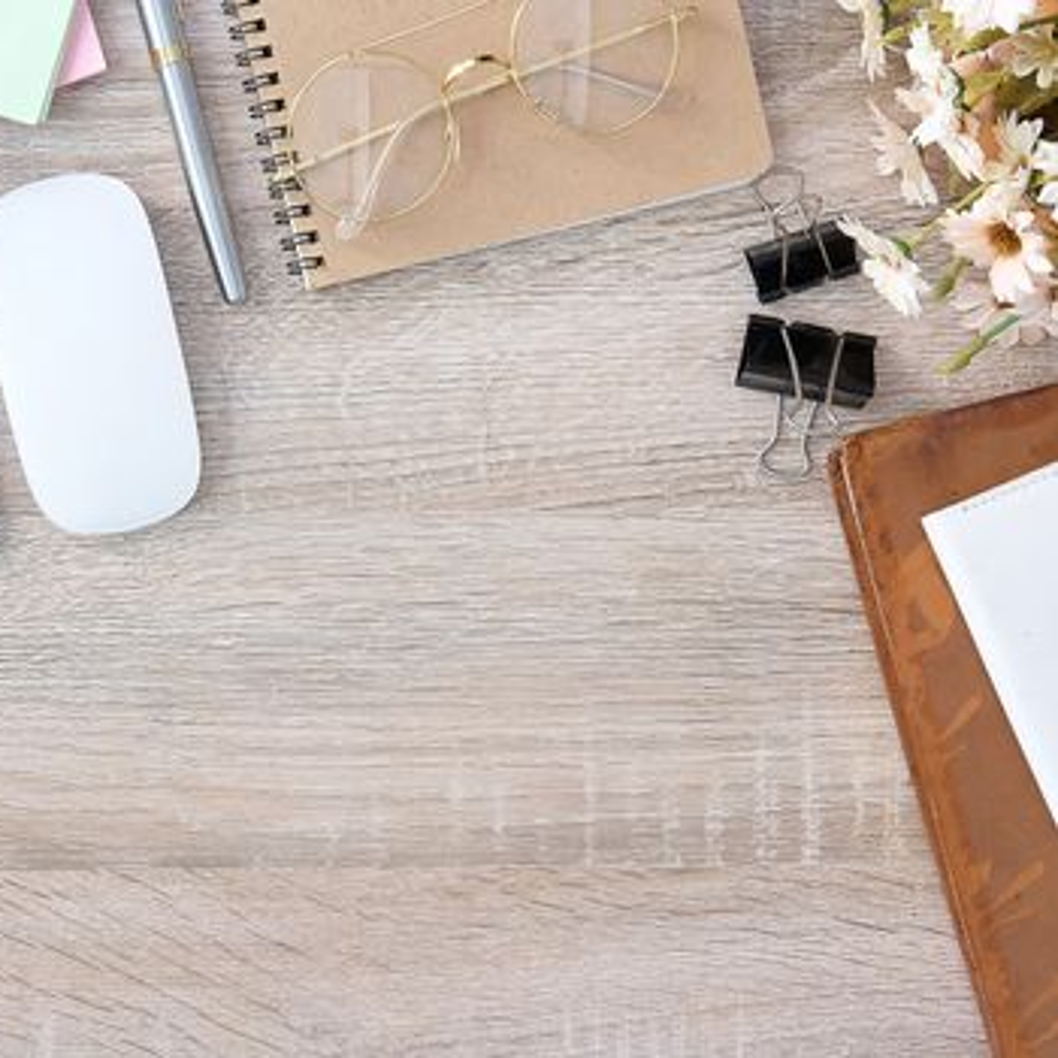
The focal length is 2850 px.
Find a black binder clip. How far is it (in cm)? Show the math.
Location: (805, 385)
Opposite edges: (790, 482), (814, 327)
Apparent size = √((814 − 790)² + (482 − 327)²) = 157 px
Physical size ≈ 4.9 cm
Depth = focal length × physical size ÷ apparent size = 2850 × 4.9 ÷ 157 = 88.9 cm
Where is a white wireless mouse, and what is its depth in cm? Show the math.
Location: (89, 355)
Opposite edges: (49, 179), (128, 530)
Apparent size = √((128 − 49)² + (530 − 179)²) = 360 px
Physical size ≈ 11.1 cm
Depth = focal length × physical size ÷ apparent size = 2850 × 11.1 ÷ 360 = 87.9 cm
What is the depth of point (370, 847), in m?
0.905
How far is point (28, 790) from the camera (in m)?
0.901
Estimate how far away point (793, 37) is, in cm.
90.0
